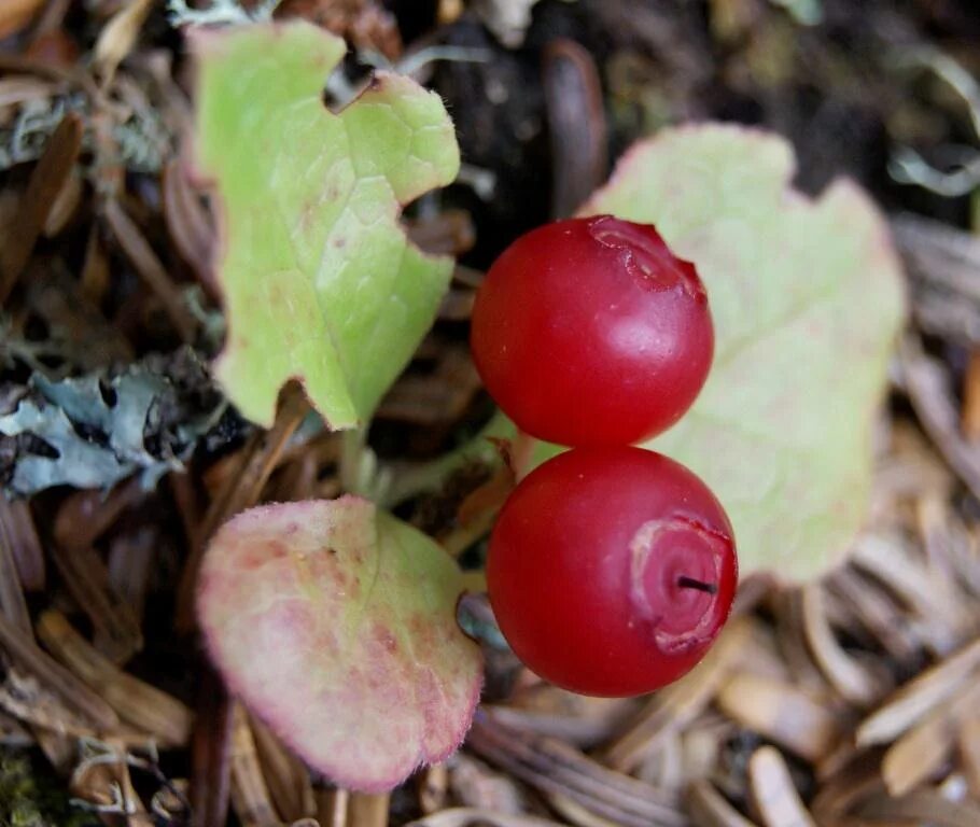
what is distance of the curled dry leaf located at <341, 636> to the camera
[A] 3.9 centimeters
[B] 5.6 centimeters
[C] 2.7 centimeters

B

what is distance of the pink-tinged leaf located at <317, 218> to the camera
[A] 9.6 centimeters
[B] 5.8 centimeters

B

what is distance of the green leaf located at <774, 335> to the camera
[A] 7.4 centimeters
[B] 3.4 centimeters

A

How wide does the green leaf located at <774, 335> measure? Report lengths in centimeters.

1.3 centimeters

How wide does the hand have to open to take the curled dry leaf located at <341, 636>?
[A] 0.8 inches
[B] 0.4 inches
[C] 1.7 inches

B

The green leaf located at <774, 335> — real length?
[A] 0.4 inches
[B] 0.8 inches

B

